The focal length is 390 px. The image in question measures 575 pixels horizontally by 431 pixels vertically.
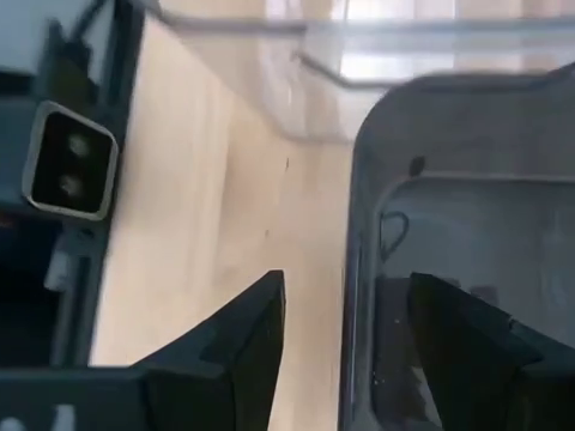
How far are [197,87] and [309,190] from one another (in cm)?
8.0

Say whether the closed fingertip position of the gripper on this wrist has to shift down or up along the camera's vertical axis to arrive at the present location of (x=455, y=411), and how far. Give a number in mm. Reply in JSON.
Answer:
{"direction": "down", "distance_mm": 21}

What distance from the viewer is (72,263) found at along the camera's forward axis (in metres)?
0.198

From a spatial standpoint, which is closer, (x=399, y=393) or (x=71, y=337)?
(x=399, y=393)

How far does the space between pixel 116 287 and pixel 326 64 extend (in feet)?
0.498

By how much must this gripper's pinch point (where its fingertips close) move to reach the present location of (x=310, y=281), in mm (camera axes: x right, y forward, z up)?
(-7, 72, -12)

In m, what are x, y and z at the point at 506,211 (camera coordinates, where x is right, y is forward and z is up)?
(0.098, 0.166, 0.002)

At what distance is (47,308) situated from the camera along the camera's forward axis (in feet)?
0.649

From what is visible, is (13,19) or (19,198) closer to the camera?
(19,198)

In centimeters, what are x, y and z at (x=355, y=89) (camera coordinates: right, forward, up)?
(3.4, 18.9, 6.2)

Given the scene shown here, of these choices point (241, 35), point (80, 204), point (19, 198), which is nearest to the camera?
point (19, 198)

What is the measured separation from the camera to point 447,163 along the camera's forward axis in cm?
17.3

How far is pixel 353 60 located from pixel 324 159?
0.053 meters

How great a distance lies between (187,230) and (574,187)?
18.0 centimetres

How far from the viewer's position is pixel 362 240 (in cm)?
17.6

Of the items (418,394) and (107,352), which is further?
(107,352)

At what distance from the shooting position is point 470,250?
0.166 m

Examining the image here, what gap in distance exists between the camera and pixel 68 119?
0.168 metres

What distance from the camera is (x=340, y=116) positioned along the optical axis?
18.8 cm

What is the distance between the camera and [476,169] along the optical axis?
171mm

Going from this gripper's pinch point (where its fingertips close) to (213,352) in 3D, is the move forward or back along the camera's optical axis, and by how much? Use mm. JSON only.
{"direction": "back", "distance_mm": 45}

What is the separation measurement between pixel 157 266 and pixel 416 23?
17.5 cm

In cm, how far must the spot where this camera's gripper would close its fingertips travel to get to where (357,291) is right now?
6.9

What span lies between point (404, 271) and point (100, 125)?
159mm

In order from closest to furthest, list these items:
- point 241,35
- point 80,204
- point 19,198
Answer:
point 19,198 → point 80,204 → point 241,35

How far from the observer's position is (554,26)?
0.174 m

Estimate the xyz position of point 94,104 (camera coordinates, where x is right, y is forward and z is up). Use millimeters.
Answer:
(-92, 193, 53)
